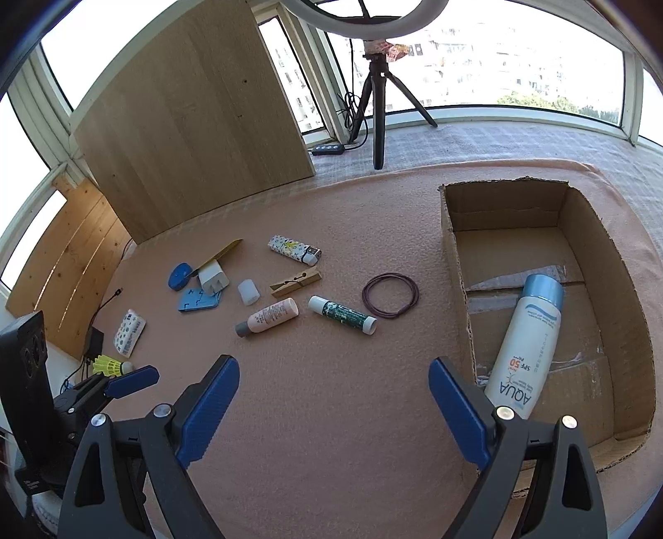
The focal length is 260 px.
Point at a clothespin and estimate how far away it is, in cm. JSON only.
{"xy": [309, 275], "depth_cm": 27.3}
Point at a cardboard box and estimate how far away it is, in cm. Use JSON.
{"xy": [505, 231], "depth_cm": 23.0}
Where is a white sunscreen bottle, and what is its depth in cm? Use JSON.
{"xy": [521, 367], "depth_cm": 13.6}
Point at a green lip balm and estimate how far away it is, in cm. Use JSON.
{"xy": [321, 306], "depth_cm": 24.3}
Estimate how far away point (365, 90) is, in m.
0.332
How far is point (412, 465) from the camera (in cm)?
15.4
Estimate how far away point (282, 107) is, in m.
0.323
